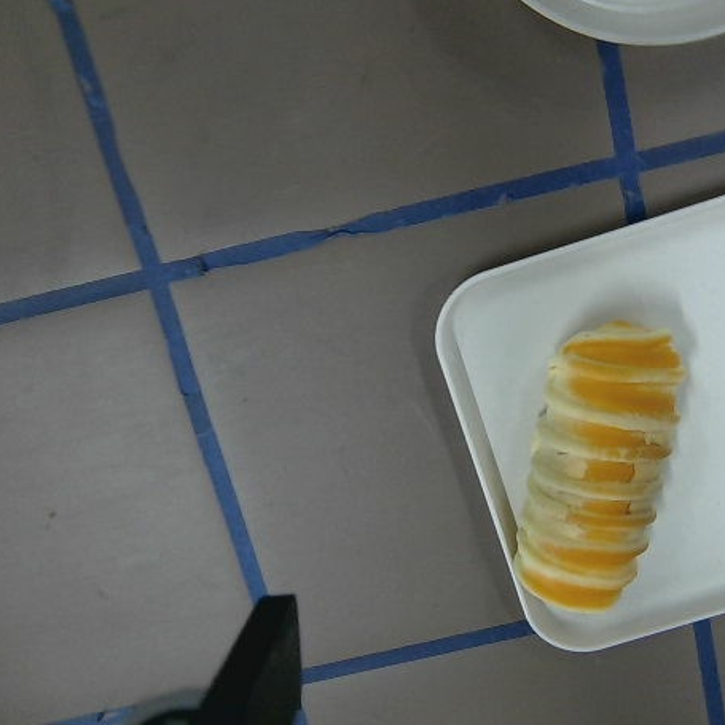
the bread near (609, 418) maximum length: 15 cm
the bread near (609, 418) width, estimated: 6 cm
